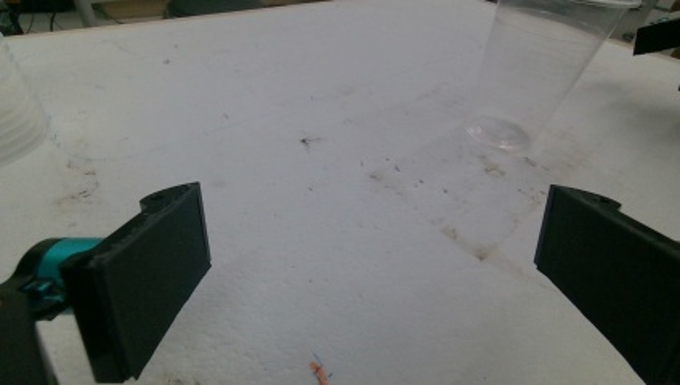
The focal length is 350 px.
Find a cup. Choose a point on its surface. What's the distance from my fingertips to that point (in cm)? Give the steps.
Where the fingertips would meet: at (369, 215), depth ~ 11.4 cm
Cup: at (549, 32), depth ~ 18.7 cm
Forward = object depth - fingertip depth = 18.7 - 11.4 = 7.3 cm
Right of the fingertips ~ 10.3 cm
Down from the fingertips ~ -9.4 cm
Distance = sqrt(forward**2 + right**2 + down**2) = sqrt(7.3**2 + 10.3**2 + (-9.4)**2) = 15.7 cm
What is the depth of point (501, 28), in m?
0.204
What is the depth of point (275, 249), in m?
0.153
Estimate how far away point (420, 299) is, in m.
0.142
